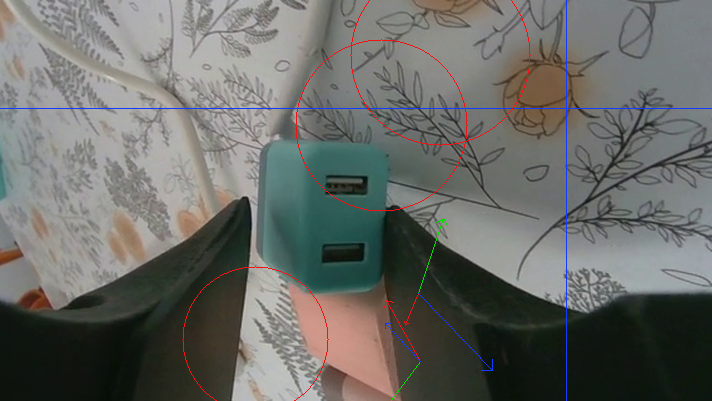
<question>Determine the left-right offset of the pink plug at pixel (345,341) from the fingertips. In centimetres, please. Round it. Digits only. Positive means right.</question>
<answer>1</answer>
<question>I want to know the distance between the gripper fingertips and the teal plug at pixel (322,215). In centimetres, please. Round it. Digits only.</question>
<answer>2</answer>
